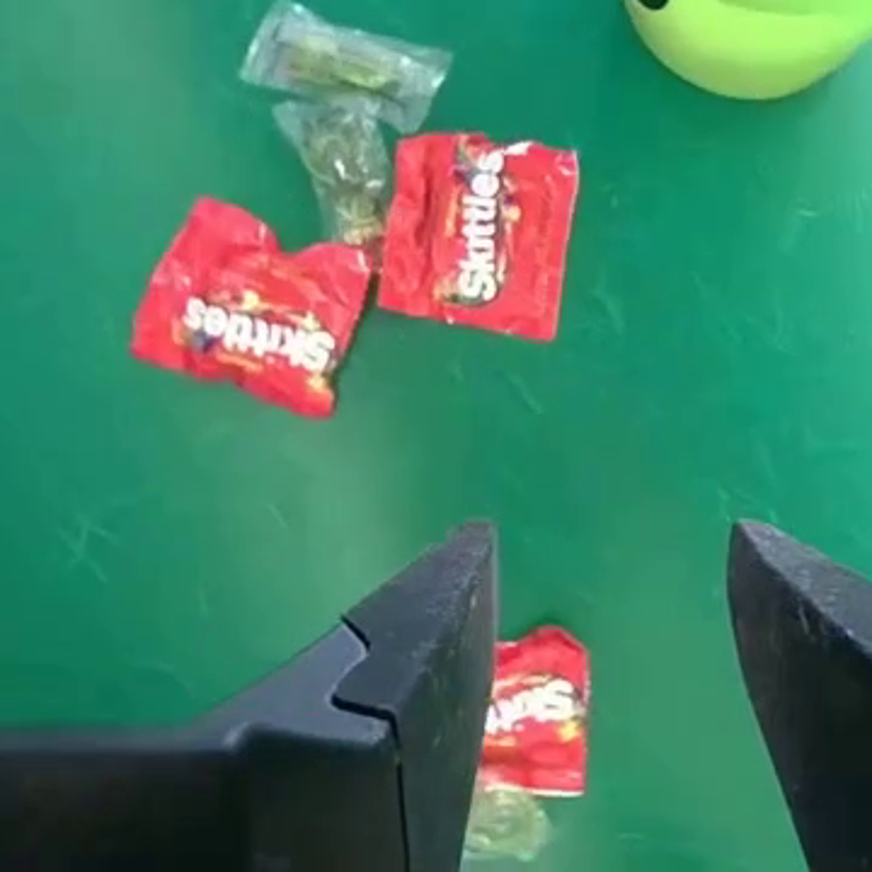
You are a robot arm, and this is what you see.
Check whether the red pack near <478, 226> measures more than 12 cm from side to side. No
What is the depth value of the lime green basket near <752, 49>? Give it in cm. Roughly 29.2 cm from the viewpoint.
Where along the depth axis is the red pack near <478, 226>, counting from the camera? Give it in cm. It's roughly 31.5 cm from the lens.
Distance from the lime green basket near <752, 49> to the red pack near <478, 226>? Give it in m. roughly 0.122 m
